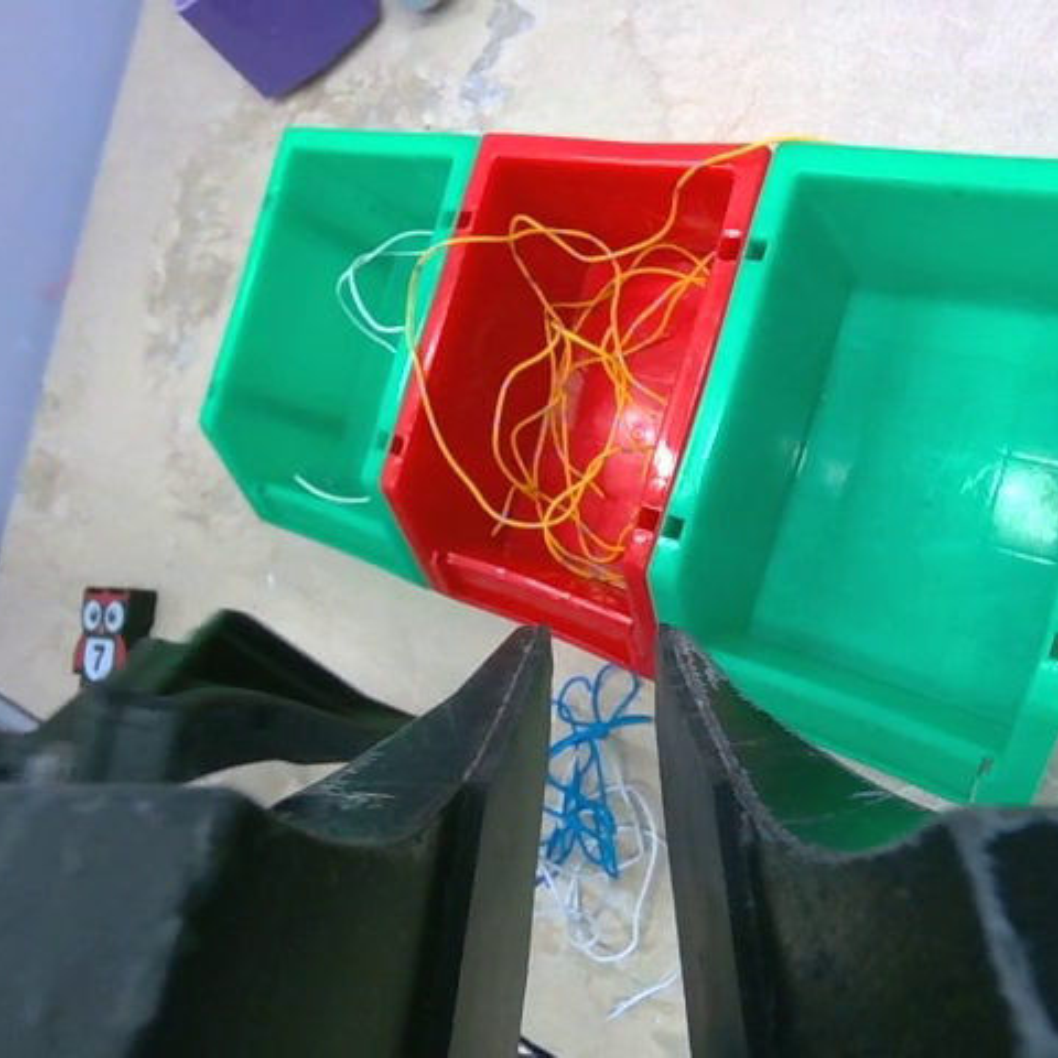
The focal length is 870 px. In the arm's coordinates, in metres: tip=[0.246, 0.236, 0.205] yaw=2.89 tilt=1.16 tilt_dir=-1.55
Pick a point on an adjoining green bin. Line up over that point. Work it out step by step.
Adjoining green bin: pixel (957, 331)
Where the gripper would land: (850, 682)
Offset right in the picture ≈ 0.039 m
Offset up in the picture ≈ 0.122 m
Picture right, in the arm's axes = (cos(yaw), sin(yaw)) = (cos(2.89), sin(2.89)) = (-0.969, 0.249)
Picture up, in the arm's axes = (-sin(yaw), cos(yaw)) = (-0.249, -0.969)
Move = offset right × picture right + offset up × picture up = 0.039 × (-0.969, 0.249) + 0.122 × (-0.249, -0.969) = (-0.068, -0.109) m
Goal = tip + move = (0.246, 0.236) + (-0.068, -0.109) = (0.178, 0.127) m
Length of the move = √((-0.068)² + (-0.109)²) = 0.128 m
Already lined up (within 0.02 m)? 0.128 ≥ 0.02, so no
